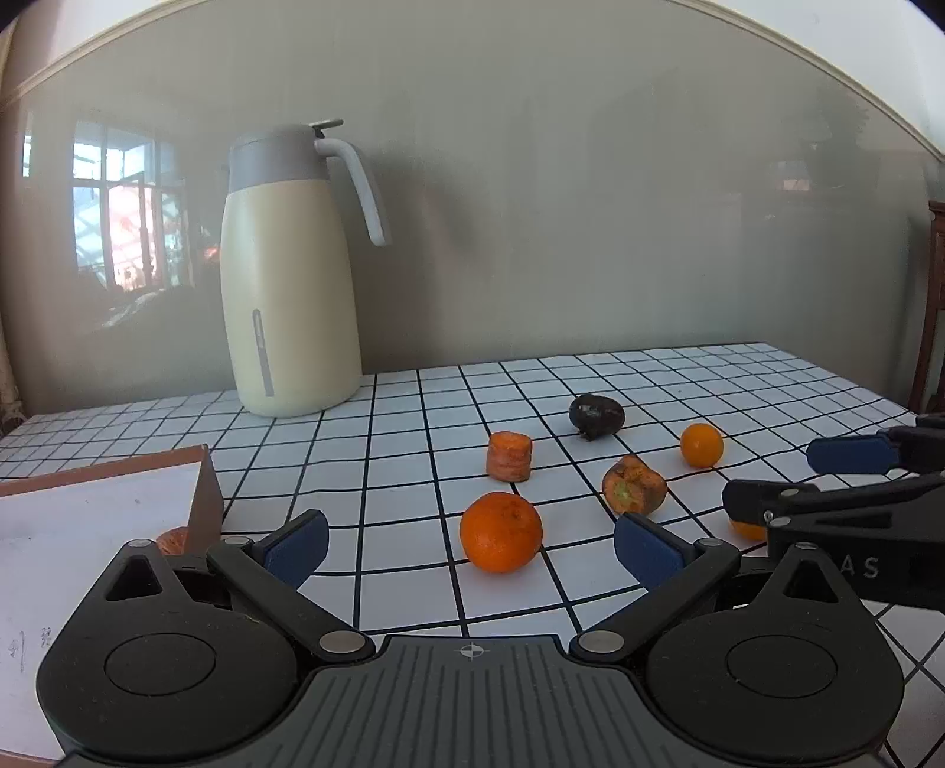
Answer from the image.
(1) Is a rightward move in the image the correct choice for getting from the jug to the dark fruit seen at (595, 414)? Answer in JSON.
Solution: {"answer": "yes"}
(2) With two side-by-side cameras at this spot, which would have the bigger pixel offset between views: the dark fruit seen at (595, 414) or the big orange seen at (500, 531)? Answer in JSON.
Solution: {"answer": "the big orange"}
(3) Using a camera frame where z increases straight out from the lens, is the z value of the dark fruit seen at (595, 414) smaller than that of the big orange seen at (500, 531)? Answer in JSON.
Solution: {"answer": "no"}
(4) To crop this photo so the jug is cut out but the big orange seen at (500, 531) stays in, which side should be trimmed: right or left? Answer in JSON.
Solution: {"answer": "left"}
